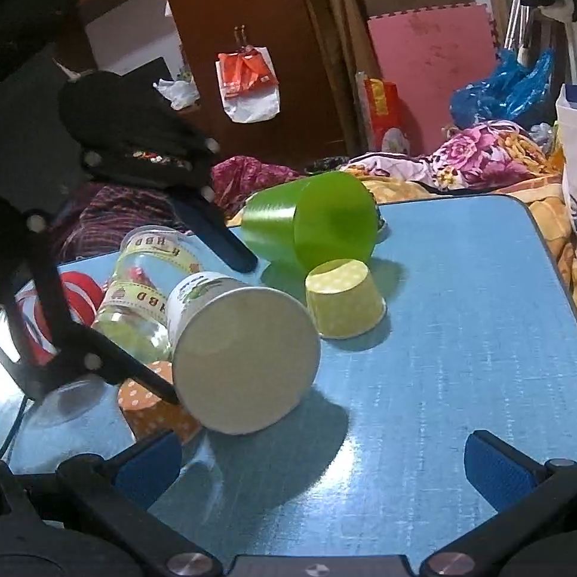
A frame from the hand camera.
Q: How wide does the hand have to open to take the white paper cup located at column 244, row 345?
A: Best guess: 6.7 centimetres.
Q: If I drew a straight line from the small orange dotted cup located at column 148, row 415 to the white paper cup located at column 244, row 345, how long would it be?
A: It comes to 6.6 centimetres.
